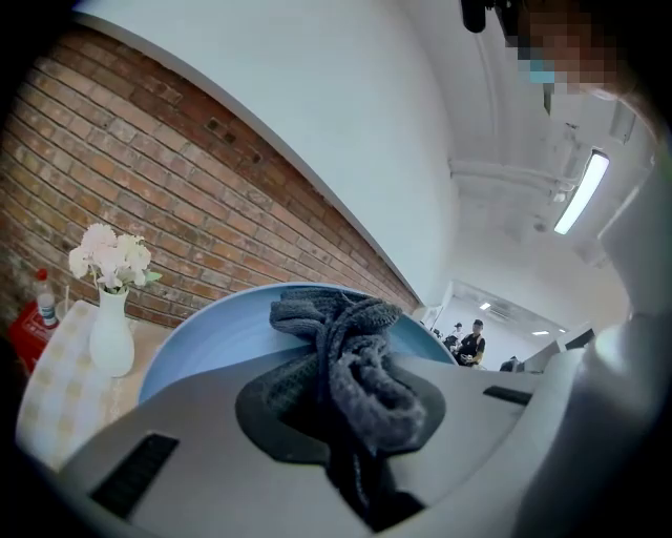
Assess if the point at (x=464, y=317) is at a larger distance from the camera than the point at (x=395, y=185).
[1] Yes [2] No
1
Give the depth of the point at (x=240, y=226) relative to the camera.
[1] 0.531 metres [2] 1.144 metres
1
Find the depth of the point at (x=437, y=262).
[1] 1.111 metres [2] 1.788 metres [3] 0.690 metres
2
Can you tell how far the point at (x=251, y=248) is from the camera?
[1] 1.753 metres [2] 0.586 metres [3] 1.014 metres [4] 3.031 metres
2
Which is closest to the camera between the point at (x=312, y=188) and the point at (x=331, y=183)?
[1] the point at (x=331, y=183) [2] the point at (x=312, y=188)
1
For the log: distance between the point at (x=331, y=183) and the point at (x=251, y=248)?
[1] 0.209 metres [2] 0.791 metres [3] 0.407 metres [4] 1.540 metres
3
